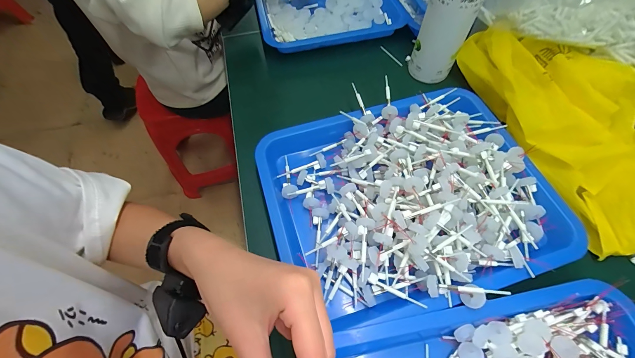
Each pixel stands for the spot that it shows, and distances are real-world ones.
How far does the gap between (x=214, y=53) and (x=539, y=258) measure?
32.35 inches

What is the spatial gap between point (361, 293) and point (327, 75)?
1.212ft

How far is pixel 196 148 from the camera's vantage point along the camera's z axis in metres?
1.310

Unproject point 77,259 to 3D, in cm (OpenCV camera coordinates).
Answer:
(-23.4, 7.9, 27.0)

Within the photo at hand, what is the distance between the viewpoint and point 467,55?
0.431 metres

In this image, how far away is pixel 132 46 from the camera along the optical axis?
614 millimetres

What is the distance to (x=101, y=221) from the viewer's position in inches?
11.30

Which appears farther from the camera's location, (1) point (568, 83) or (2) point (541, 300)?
(1) point (568, 83)

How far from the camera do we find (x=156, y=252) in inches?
9.80

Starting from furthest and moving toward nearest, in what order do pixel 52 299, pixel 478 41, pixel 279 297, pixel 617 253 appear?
pixel 478 41 > pixel 617 253 > pixel 52 299 > pixel 279 297

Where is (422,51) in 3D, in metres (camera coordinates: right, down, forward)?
(0.162, -0.198, 0.431)

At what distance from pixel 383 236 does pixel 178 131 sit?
2.742 ft

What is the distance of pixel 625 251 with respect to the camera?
0.993ft

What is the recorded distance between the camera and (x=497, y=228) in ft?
0.979

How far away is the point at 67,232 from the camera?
0.261 metres

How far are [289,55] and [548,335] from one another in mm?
519

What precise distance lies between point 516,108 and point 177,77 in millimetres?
718

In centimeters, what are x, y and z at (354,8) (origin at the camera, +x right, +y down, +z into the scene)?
(7.5, -34.1, 55.5)

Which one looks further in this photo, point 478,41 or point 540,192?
point 478,41

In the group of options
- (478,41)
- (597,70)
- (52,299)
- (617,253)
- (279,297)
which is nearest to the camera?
(279,297)

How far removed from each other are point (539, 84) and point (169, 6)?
497 millimetres

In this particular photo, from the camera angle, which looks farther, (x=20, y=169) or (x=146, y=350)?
(x=146, y=350)

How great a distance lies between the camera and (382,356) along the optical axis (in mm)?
272
